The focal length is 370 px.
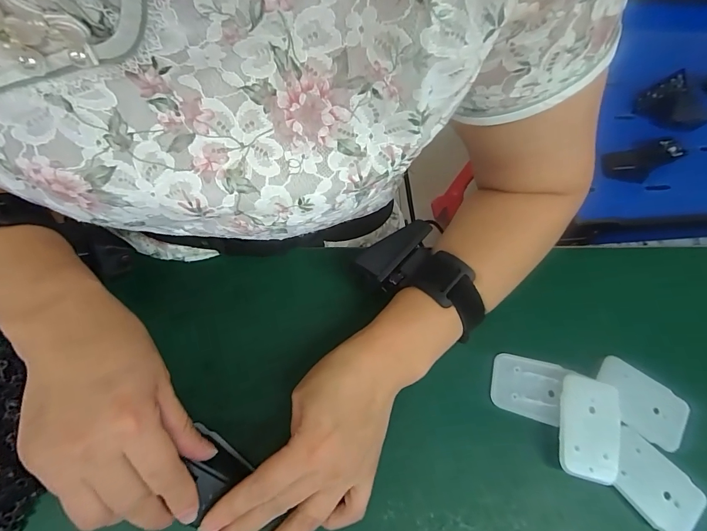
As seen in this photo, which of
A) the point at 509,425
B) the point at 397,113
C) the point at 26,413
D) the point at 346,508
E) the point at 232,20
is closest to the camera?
the point at 232,20

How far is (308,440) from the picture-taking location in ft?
0.70

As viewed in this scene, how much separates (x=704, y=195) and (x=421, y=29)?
2.407 ft

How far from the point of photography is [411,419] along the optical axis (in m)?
0.28

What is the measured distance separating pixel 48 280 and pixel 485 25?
25.1 centimetres

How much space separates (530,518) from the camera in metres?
0.25

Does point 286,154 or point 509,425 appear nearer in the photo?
point 286,154

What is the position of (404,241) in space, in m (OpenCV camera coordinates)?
(0.039, -0.018, 0.283)

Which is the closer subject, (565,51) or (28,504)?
(565,51)

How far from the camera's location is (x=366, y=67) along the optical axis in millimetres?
149

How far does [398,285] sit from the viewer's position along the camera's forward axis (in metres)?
0.28

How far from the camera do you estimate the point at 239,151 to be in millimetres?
173

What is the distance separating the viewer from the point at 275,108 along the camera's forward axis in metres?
0.17

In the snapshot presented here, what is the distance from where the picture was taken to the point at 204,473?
0.23 meters

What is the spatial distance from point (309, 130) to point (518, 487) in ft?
0.90

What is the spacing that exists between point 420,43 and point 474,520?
0.946 feet

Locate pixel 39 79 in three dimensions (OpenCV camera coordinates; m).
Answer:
(-0.134, -0.079, 0.156)

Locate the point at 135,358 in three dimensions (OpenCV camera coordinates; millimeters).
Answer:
(-122, 52, 204)

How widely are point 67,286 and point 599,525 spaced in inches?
14.57

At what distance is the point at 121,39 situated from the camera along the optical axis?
0.445ft

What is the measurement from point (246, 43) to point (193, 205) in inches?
3.03

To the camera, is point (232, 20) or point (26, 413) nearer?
point (232, 20)

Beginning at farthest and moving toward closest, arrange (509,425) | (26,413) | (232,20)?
(509,425) → (26,413) → (232,20)
